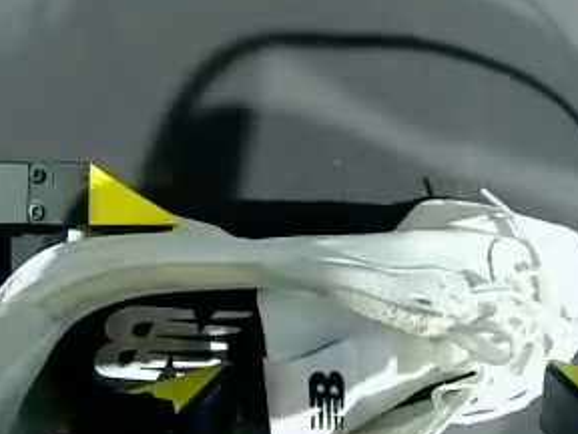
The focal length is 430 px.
Q: How far apart are the point at (279, 33) and the tongue @ (326, 402) in real space, point to point? In cm, please. Leave out the unit.
A: 16.9
Q: how far away is the point at (235, 213) from the point at (428, 65)
In cm, please. Leave out the unit.
A: 13.4
Q: Kindly provide the distance between the point at (89, 226) and the point at (310, 87). In cm, please. Leave out the unit.
A: 12.4
Q: what is distance of the tongue @ (326, 402) to the camera
In cm, please. Leave out the unit.
A: 10.5
Q: How far is the point at (392, 402) to the point at (326, 376)? In cm, please. Leave out the unit.
A: 2.9
Q: Which lies at a shorter distance from the camera: the point at (235, 213) or the point at (392, 402)?
A: point at (392, 402)
Q: whats closer to the camera the point at (89, 226) or the point at (428, 65)
A: point at (89, 226)
